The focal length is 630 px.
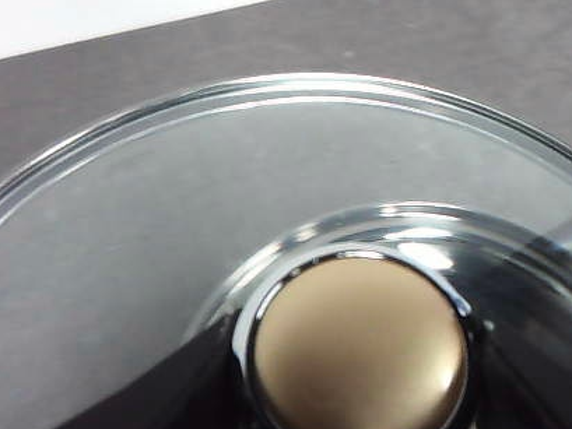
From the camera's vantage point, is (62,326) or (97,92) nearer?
(62,326)

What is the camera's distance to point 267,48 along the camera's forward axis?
706mm

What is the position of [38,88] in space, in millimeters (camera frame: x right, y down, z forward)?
(-247, -127, 671)

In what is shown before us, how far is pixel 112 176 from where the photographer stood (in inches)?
7.86

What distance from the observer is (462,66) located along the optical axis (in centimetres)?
66.9

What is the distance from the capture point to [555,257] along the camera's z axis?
0.550ft

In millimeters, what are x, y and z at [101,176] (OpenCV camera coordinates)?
(-54, -11, 197)

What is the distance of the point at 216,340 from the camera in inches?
4.53

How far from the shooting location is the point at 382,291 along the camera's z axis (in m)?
0.107

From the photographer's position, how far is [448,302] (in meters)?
0.110

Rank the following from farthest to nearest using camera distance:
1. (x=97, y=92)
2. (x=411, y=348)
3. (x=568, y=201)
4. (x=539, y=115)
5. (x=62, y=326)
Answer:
(x=97, y=92) → (x=539, y=115) → (x=62, y=326) → (x=568, y=201) → (x=411, y=348)

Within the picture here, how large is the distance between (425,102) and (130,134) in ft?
0.289

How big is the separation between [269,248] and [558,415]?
0.450 ft

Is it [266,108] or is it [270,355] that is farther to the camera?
[266,108]

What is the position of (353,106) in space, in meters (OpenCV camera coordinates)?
(0.021, -0.033, 0.193)

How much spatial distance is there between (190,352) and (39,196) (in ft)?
0.311

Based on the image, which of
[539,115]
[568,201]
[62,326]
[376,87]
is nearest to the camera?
[568,201]

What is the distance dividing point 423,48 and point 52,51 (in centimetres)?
40.2

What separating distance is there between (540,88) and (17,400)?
544 mm

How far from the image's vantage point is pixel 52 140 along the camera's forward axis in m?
0.621

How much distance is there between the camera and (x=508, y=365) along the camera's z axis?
9.9 centimetres

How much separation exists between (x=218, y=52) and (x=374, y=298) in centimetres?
63.3

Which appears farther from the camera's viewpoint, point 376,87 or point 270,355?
point 376,87
